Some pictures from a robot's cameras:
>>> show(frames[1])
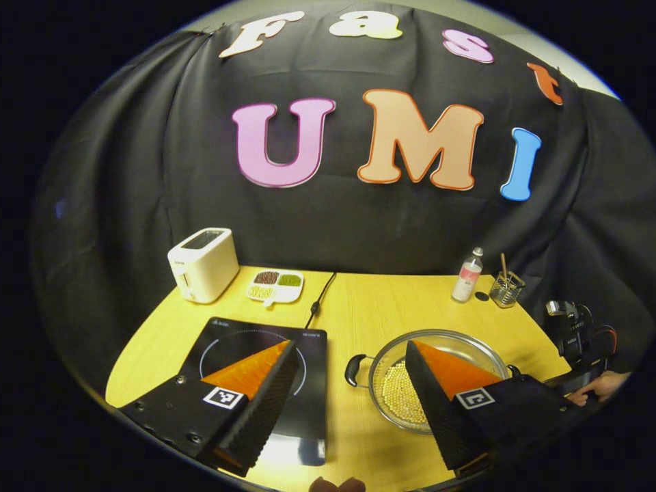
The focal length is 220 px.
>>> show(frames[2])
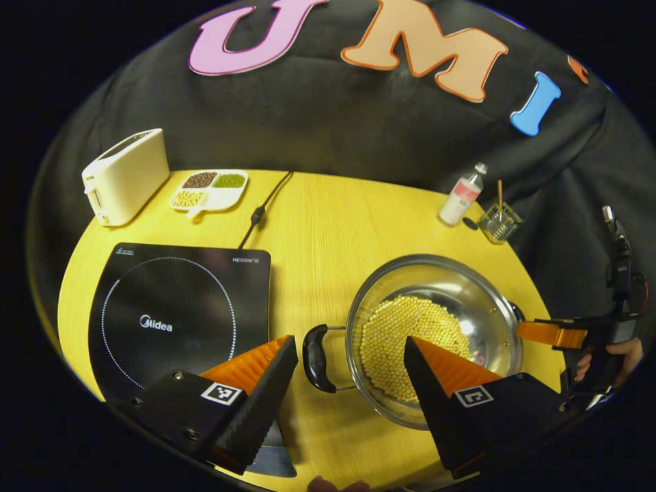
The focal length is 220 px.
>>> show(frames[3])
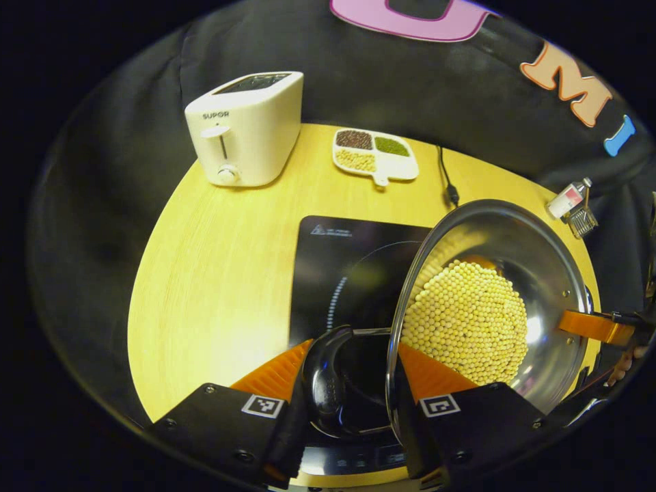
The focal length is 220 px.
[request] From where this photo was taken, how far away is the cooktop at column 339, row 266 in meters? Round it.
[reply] 0.19m
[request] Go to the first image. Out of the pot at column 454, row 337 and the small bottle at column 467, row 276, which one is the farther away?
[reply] The small bottle
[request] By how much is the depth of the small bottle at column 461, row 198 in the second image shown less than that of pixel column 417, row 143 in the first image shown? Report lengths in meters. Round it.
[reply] 0.07m
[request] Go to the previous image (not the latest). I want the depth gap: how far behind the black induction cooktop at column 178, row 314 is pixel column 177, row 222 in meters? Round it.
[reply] 0.15m
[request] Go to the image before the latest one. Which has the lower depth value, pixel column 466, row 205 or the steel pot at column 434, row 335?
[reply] The steel pot at column 434, row 335
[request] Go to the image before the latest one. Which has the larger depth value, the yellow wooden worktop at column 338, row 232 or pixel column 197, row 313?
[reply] The yellow wooden worktop at column 338, row 232
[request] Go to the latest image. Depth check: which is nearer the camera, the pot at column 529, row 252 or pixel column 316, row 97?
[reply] The pot at column 529, row 252
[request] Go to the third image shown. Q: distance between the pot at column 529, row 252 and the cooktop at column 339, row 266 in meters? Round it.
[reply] 0.20m
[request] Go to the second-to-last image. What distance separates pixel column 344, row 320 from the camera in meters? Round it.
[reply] 0.27m
